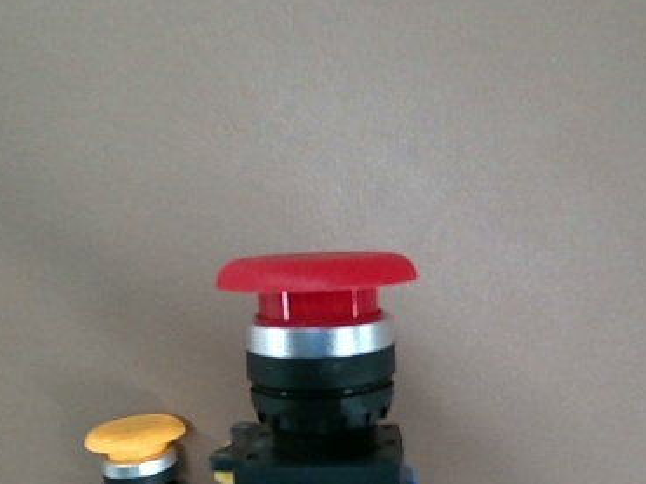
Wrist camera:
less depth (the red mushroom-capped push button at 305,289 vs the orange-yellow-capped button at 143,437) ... The red mushroom-capped push button
